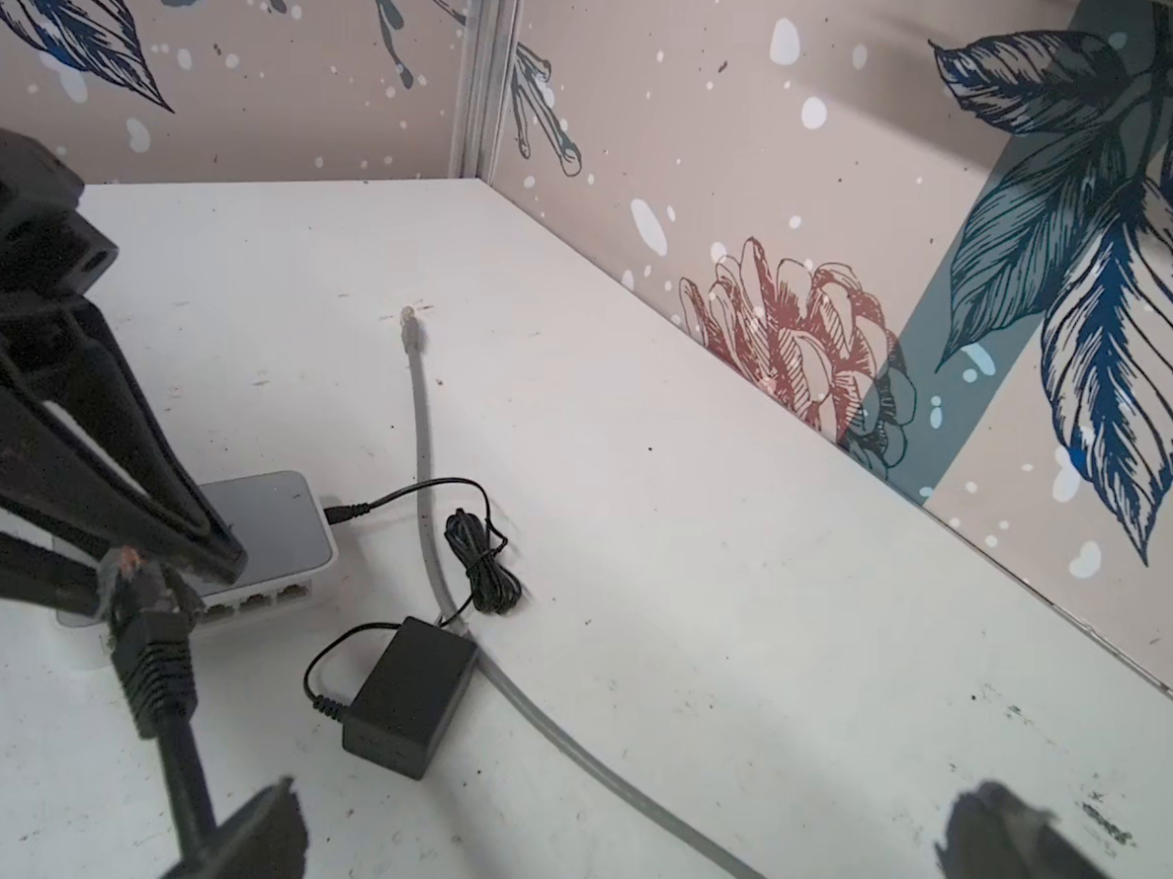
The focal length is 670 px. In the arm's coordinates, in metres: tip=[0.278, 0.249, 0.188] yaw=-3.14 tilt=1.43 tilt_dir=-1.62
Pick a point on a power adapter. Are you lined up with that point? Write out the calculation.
Power adapter: at (397, 714)
Going straight down, the gripper lands: below the picture
Error right in the picture ≈ -0.042 m
Error up in the picture ≈ 0.105 m
Picture right, in the arm's axes = (cos(yaw), sin(yaw)) = (cos(-3.14), sin(-3.14)) = (-1.000, -0.002)
Picture up, in the arm's axes = (-sin(yaw), cos(yaw)) = (0.002, -1.000)
Move = error right × picture right + error up × picture up = -0.042 × (-1.000, -0.002) + 0.105 × (0.002, -1.000) = (0.042, -0.105) m
Target = tip + move = (0.278, 0.249) + (0.042, -0.105) = (0.320, 0.144) m
Distance to move = √(0.042² + (-0.105)²) = 0.113 m
Lined up (within 0.02 m)? 0.113 ≥ 0.02, so no
